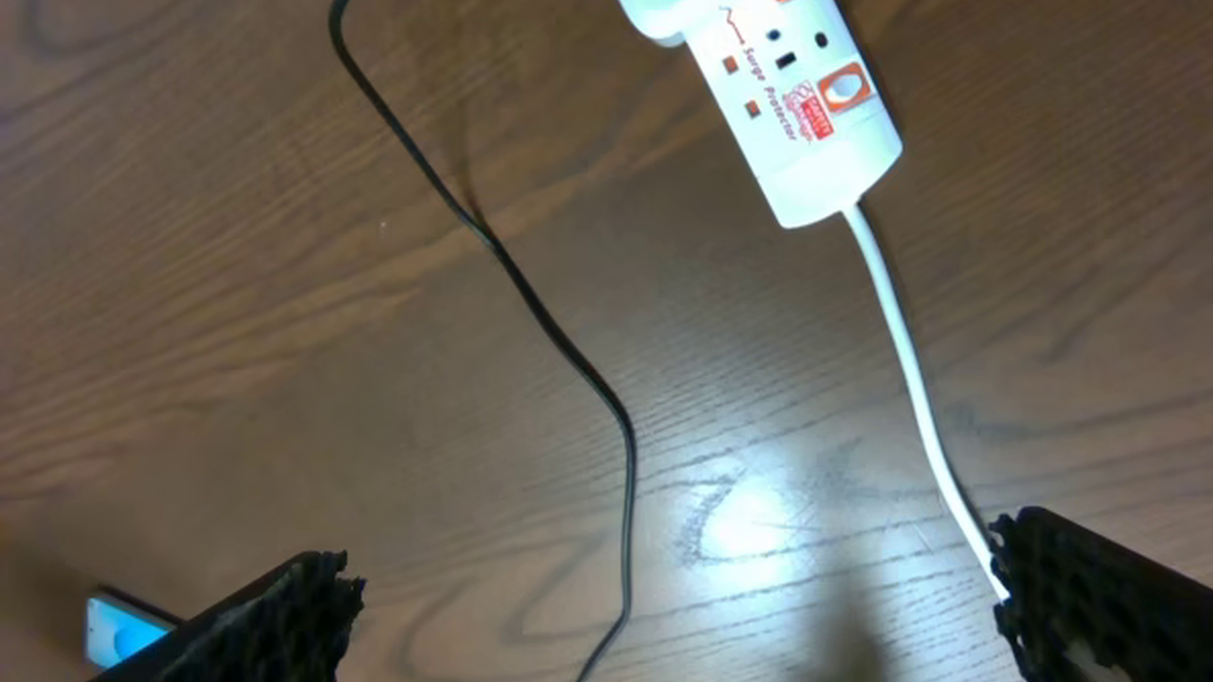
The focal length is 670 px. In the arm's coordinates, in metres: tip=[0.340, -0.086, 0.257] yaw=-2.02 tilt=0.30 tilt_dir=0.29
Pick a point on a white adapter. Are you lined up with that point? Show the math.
White adapter: at (760, 25)
Spot straight below the gripper: (753, 306)
Gap right in the image ≈ 0.000 m
Gap up in the image ≈ 0.131 m
Image right, in the arm's axes = (cos(yaw), sin(yaw)) = (cos(-2.02), sin(-2.02)) = (-0.434, -0.901)
Image up, in the arm's axes = (-sin(yaw), cos(yaw)) = (0.901, -0.434)
Move = gap right * image right + gap up * image up = 0.000 * (-0.434, -0.901) + 0.131 * (0.901, -0.434) = (0.118, -0.057) m
Target = tip + move = (0.340, -0.086) + (0.118, -0.057) = (0.458, -0.143) m
Distance to move = sqrt(0.118^2 + (-0.057)^2) = 0.131 m
Lined up (within 0.02 m)? 0.131 >= 0.02, so no
